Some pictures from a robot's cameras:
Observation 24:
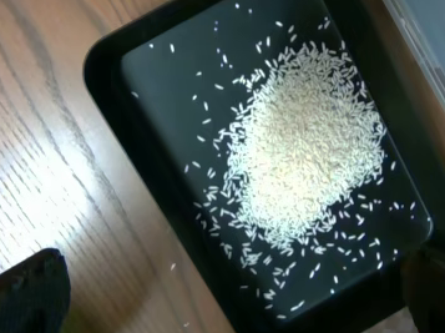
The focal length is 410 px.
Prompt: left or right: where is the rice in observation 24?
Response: right

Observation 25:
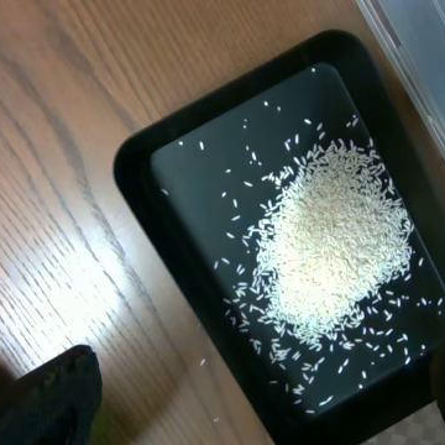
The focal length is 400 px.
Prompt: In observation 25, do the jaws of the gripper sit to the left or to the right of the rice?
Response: left

